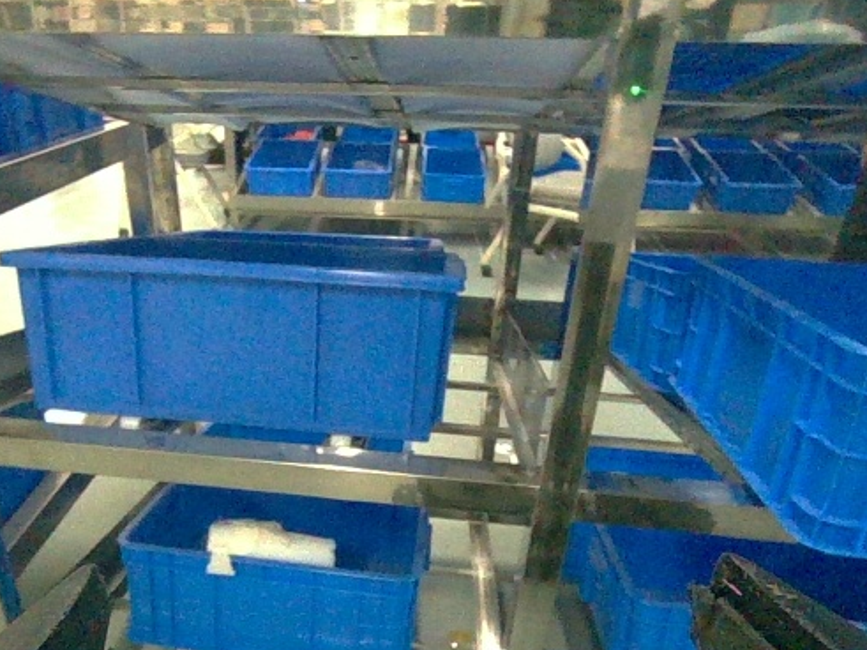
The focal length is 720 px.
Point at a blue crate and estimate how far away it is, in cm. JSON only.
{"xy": [343, 619], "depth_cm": 96.7}
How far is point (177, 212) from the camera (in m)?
1.328
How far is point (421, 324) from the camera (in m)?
0.678
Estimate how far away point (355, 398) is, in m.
0.717
